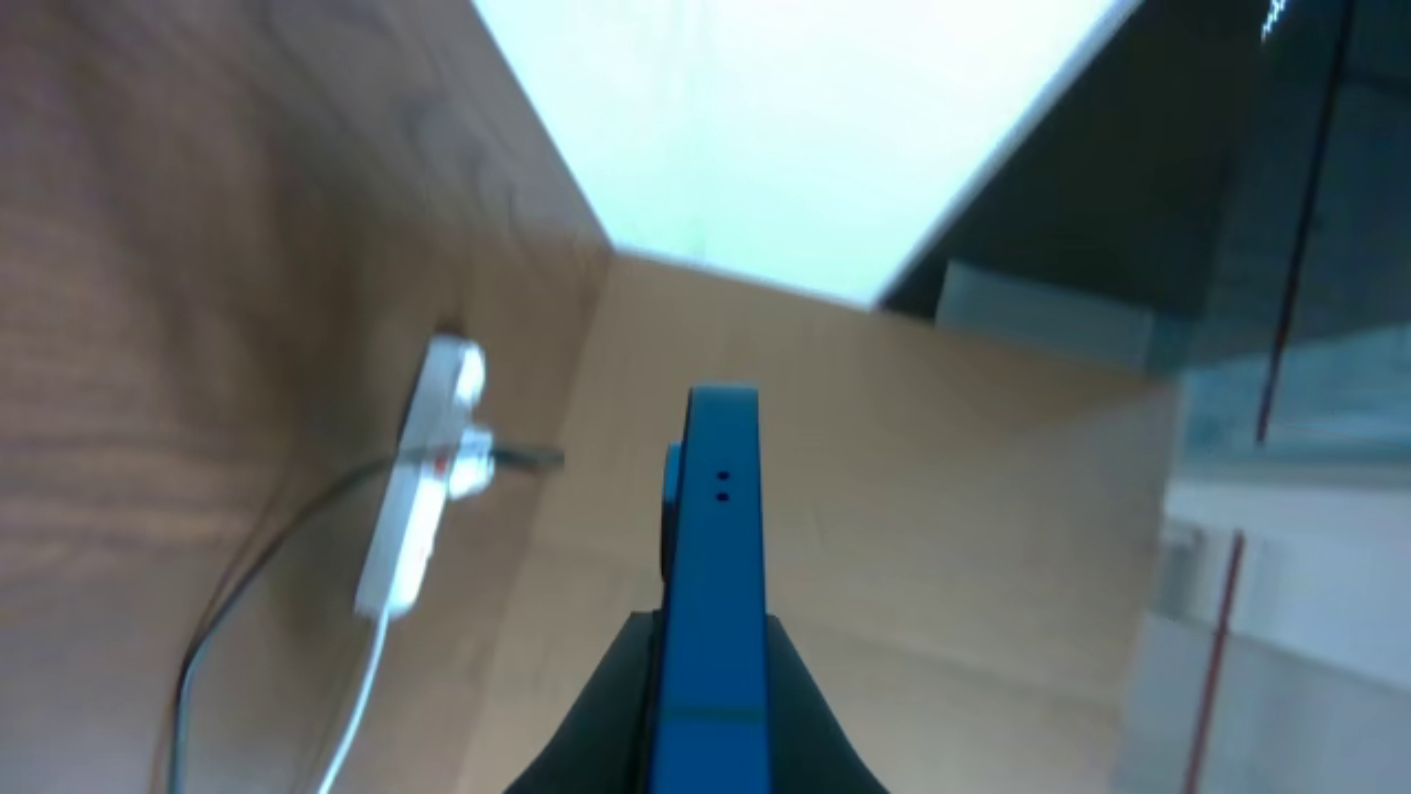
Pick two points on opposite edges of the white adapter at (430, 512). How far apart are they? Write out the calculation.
Actual span ≈ 21.4 cm
Edges: (401, 615), (478, 345)
Span in pixels = √((478 − 401)² + (615 − 345)²) = 281 px
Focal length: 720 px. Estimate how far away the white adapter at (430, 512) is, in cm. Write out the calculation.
Depth = focal length × actual span / span in pixels = 720 × 21.4 / 281 = 54.8 cm
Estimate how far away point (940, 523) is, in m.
0.904
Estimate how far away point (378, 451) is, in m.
0.501
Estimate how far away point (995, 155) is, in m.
0.510
